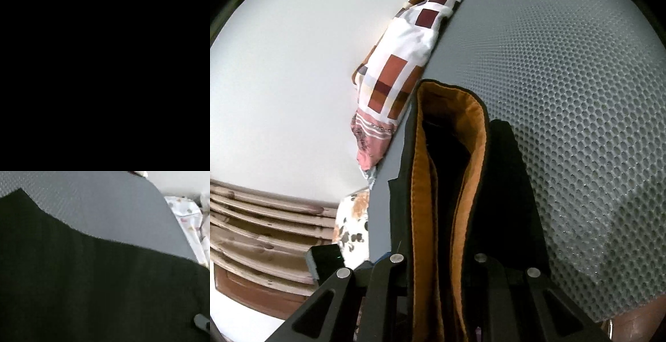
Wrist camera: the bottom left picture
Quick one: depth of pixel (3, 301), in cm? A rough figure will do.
12 cm from the camera.
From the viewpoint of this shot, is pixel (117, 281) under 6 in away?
No.
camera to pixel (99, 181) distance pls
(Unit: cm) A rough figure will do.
Depth: 36 cm.
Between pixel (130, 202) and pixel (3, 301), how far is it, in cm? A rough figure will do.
Around 35 cm.
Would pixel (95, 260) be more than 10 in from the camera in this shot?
No.
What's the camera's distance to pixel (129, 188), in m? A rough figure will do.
Roughly 0.46 m.
